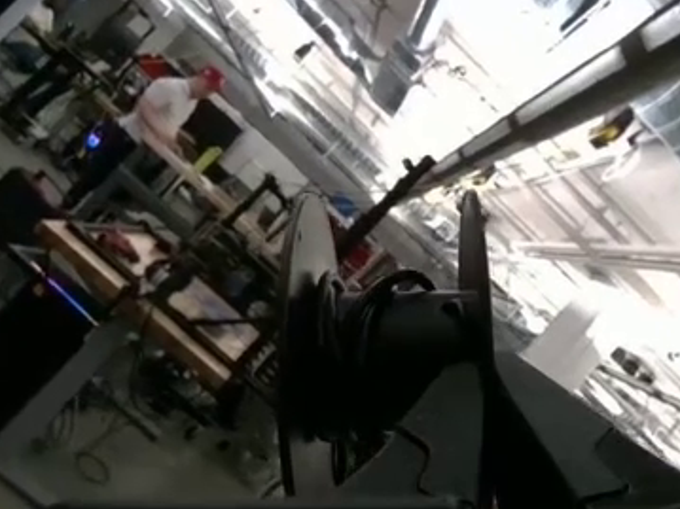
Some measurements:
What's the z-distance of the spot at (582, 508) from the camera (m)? 0.05 m.
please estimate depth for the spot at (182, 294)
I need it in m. 2.40 m.
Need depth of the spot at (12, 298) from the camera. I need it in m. 2.36 m.
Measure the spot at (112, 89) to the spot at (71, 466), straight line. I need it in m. 3.69 m.
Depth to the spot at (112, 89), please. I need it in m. 5.36 m.
